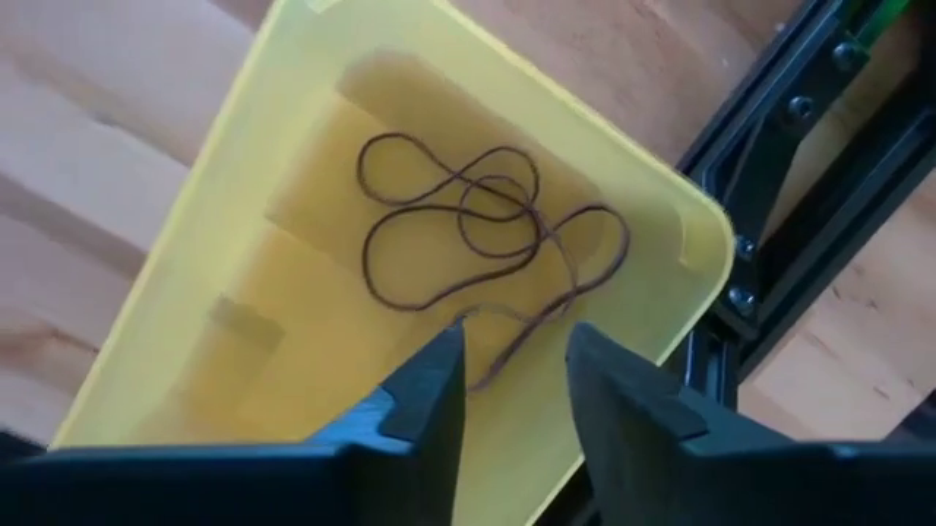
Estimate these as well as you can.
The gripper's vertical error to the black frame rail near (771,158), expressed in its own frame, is 0.033 m up.
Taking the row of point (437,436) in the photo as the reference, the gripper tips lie above it.
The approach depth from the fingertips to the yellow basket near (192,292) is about 0.065 m.
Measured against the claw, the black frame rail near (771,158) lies right.
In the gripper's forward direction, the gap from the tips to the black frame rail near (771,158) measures 0.062 m.
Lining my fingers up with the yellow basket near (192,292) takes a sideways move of 0.118 m to the left.
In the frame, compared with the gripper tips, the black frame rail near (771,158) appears higher.
